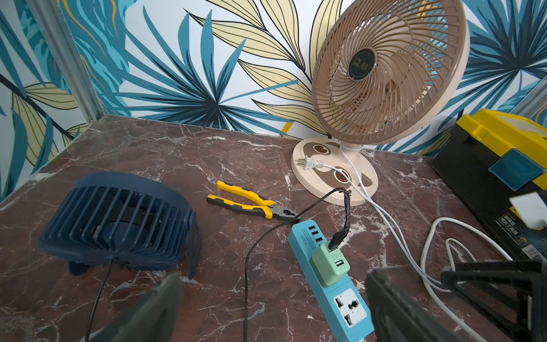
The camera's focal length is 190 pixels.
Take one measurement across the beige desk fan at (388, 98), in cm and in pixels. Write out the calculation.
Physical span: about 22.7 cm
Endpoints: (312, 78), (439, 111)
Span in the image = sqrt((439 - 312)^2 + (111 - 78)^2) = 131 px
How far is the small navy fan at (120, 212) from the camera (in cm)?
19.6
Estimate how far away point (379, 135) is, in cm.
30.8
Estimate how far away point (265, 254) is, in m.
0.31
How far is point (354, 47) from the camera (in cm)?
33.2
